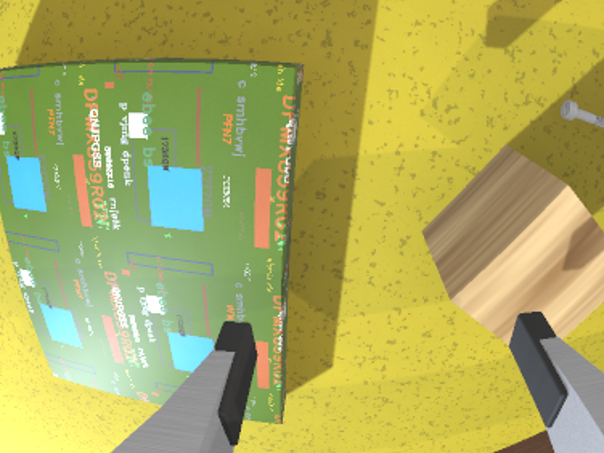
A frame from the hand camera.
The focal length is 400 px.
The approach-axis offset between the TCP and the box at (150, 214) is 4 centimetres.
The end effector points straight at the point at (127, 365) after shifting 11 centimetres to the left and 6 centimetres down.
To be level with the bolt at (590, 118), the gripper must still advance 6 centimetres.
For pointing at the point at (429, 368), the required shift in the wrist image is down.
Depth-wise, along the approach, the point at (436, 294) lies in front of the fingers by 6 centimetres.
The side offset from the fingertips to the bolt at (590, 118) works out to 8 centimetres to the right.
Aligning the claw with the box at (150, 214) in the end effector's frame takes 8 centimetres to the left and 2 centimetres up.
